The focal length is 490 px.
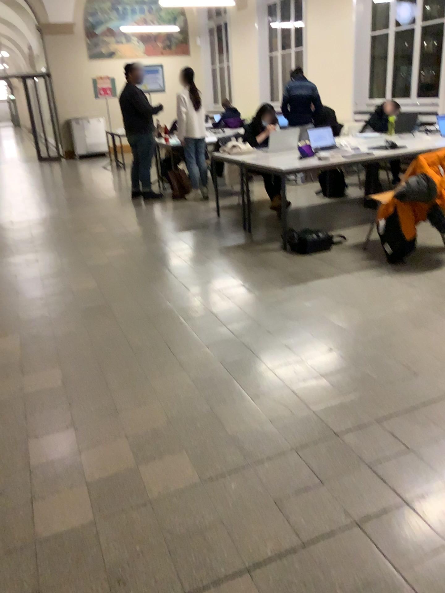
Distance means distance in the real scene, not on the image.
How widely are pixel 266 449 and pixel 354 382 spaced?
647 millimetres

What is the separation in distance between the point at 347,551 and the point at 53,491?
108cm

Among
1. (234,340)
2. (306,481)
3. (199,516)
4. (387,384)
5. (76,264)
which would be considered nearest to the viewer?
(199,516)

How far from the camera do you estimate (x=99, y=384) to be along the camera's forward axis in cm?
256

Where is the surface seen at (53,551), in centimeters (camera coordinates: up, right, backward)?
(-86, -55, -163)

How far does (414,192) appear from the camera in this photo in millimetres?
3693

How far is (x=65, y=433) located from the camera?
220 cm

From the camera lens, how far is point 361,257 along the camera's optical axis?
4.15 m

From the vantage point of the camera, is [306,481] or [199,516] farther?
[306,481]

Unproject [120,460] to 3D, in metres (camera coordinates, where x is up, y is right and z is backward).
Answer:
(-0.70, -0.41, -2.01)

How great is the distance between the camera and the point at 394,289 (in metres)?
3.45

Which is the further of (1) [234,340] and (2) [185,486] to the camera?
(1) [234,340]

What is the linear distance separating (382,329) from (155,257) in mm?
2320

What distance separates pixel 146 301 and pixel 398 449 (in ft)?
6.96

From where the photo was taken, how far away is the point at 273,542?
1593 millimetres

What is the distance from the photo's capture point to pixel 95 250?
489 centimetres

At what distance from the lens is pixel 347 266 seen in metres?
3.96

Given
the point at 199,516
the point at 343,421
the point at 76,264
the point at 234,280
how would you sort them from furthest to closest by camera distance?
the point at 76,264 > the point at 234,280 > the point at 343,421 > the point at 199,516

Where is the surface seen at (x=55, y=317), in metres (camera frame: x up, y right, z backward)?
(-0.19, -1.15, -3.43)

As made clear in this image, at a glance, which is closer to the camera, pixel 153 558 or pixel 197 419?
pixel 153 558

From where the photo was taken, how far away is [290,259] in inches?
166

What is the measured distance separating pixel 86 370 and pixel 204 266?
5.66 ft

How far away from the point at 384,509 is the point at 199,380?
3.65 feet
